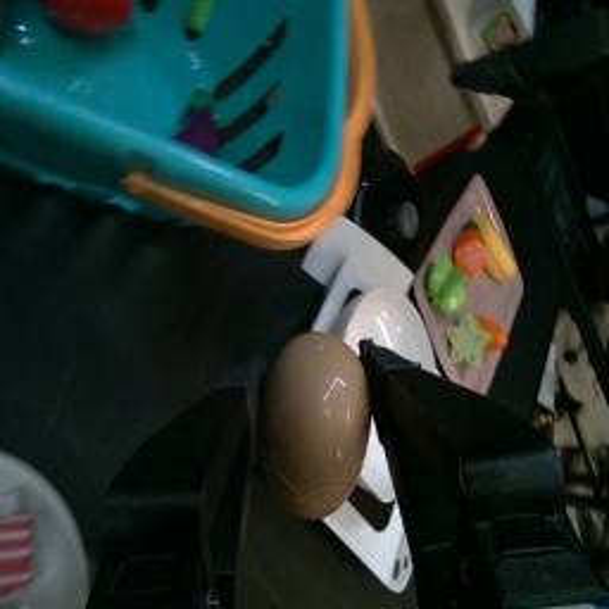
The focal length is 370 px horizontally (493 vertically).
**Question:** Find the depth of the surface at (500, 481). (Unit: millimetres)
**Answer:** 71 millimetres

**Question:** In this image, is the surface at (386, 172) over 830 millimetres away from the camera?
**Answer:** No

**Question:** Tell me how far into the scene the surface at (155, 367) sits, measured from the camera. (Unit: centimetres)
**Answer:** 25.3 centimetres

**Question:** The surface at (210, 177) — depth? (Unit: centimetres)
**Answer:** 14.5 centimetres

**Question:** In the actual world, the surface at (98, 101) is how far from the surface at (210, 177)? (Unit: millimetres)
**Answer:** 159 millimetres

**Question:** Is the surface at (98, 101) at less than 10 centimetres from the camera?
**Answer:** No

